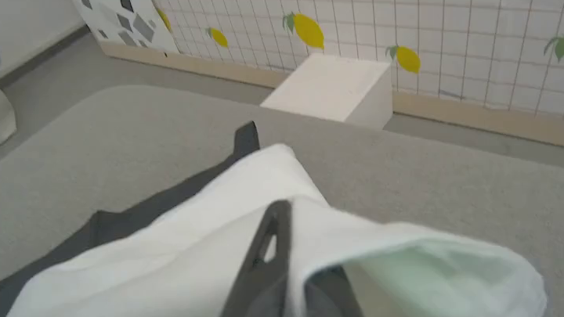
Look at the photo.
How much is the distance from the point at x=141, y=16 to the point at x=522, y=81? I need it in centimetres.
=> 113.0 centimetres
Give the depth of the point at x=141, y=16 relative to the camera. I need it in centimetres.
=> 129.8 centimetres
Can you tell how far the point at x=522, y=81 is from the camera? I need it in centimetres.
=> 72.6 centimetres
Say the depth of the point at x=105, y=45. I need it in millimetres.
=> 1595 millimetres
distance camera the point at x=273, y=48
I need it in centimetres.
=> 105.0 centimetres
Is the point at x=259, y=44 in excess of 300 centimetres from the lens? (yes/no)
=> no
